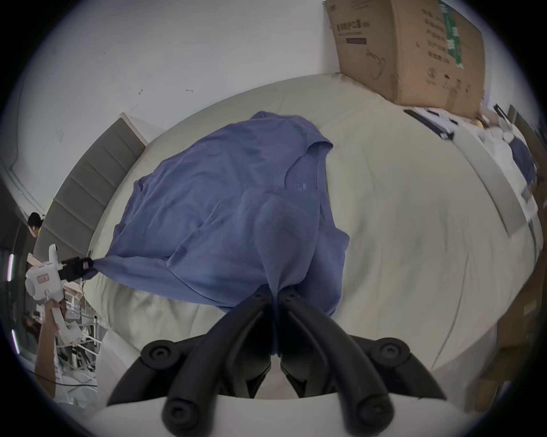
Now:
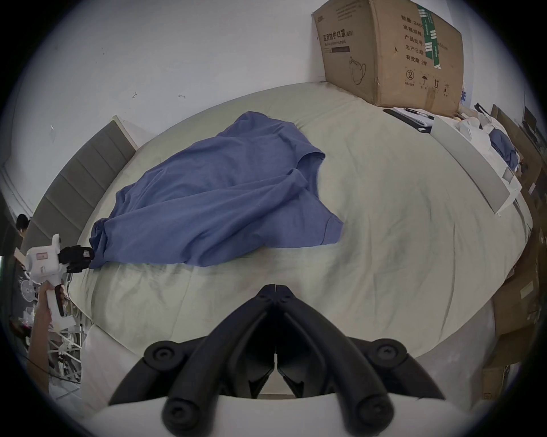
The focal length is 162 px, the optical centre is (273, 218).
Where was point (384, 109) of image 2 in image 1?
[404, 109]
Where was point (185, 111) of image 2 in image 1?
[195, 106]
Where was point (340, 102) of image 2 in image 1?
[355, 100]
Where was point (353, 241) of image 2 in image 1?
[365, 262]
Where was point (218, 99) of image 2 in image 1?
[228, 92]
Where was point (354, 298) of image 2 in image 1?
[362, 316]
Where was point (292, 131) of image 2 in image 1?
[308, 135]
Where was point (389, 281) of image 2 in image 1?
[395, 302]
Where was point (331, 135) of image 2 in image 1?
[348, 140]
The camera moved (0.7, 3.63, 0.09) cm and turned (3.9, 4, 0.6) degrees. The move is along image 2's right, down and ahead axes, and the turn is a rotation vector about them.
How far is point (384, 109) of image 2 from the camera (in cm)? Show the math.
In image 1: (404, 109)
Lens distortion: too large to triangulate
Depth by eye ≈ 36.4 cm
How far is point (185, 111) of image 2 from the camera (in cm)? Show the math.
In image 1: (195, 106)
Lens distortion: too large to triangulate
Depth by eye ≈ 84.5 cm
